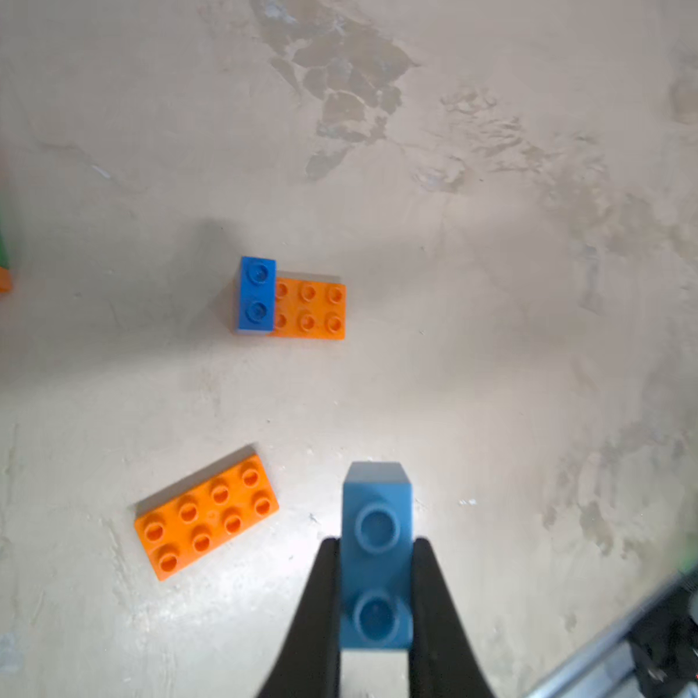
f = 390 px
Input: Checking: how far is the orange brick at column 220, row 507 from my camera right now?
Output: 21 centimeters.
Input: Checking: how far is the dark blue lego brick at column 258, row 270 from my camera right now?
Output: 19 centimeters.
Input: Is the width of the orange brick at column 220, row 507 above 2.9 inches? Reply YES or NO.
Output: NO.
